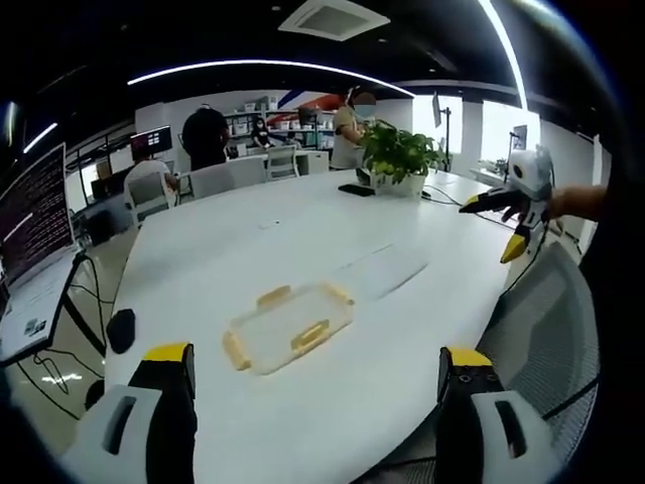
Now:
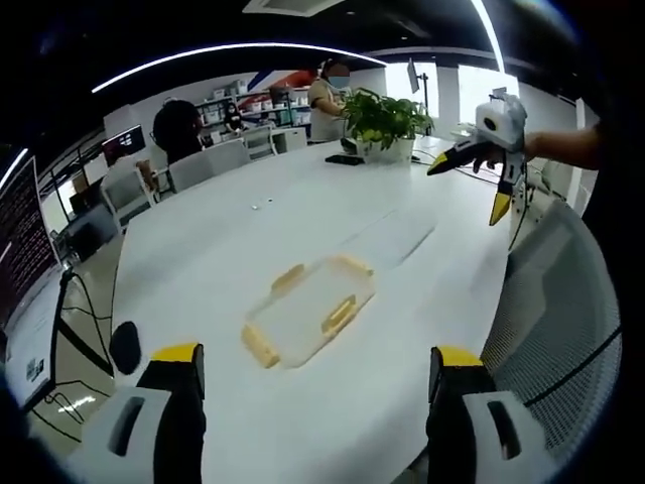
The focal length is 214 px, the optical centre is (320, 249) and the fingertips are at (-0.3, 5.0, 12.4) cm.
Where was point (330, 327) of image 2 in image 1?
[299, 345]
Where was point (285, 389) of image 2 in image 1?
[250, 392]
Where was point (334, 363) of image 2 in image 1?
[298, 377]
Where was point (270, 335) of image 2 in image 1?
[248, 343]
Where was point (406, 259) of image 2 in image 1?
[390, 293]
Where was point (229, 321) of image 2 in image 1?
[215, 324]
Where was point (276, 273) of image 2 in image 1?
[265, 291]
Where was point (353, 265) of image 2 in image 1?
[336, 293]
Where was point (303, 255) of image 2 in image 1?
[297, 276]
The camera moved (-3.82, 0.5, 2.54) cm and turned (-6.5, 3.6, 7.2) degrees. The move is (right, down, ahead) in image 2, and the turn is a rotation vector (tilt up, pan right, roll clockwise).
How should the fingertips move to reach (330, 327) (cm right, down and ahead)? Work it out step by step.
In image 1: (299, 345)
Lens distortion: small
Corrected for the turn = (299, 345) rotated by (6.5, -3.6, -7.2) degrees = (297, 320)
Parallax in x = 297 - 330 = -33 px
Pixels from centre = 297 - 320 = -23 px
Depth = (focal length * move right - pixels from centre * move ahead) / parallax = (214 * (-3.82) - (-23) * 2.54) / (-33) = (-817.48 - (-58.42)) / (-33) = -759.06 / (-33) = 23.0 cm
Right of the camera ~ 1.1 cm
Down from the camera ~ 8.8 cm
From the fingertips = (right, down, depth) - fingertips = (1.1, 8.8, 23.0) - (-0.3, 5.0, 12.4) = (1.4, 3.8, 10.6) cm
If I closed now, would that point be between the fingertips? no
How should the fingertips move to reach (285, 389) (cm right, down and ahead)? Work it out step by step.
In image 1: (250, 392)
Lens distortion: too large to triangulate
Depth ~ 19.2 cm
Right of the camera ~ -3.7 cm
Down from the camera ~ 15.1 cm
From the fingertips = (right, down, depth) - fingertips = (-3.7, 15.1, 19.2) - (-0.3, 5.0, 12.4) = (-3.4, 10.1, 6.8) cm
If I closed now, would that point be between the fingertips? no
